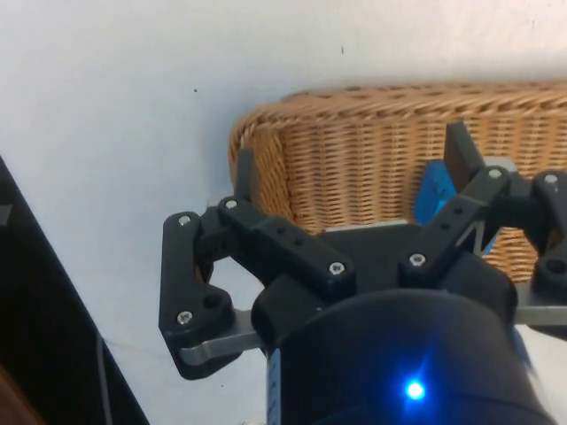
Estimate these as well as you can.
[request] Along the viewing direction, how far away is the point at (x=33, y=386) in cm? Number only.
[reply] 101.1
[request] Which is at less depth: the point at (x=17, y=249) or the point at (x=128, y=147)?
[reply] point at (x=128, y=147)
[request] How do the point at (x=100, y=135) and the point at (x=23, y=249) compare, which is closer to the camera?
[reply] point at (x=100, y=135)
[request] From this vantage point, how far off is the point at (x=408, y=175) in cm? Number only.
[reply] 42.7
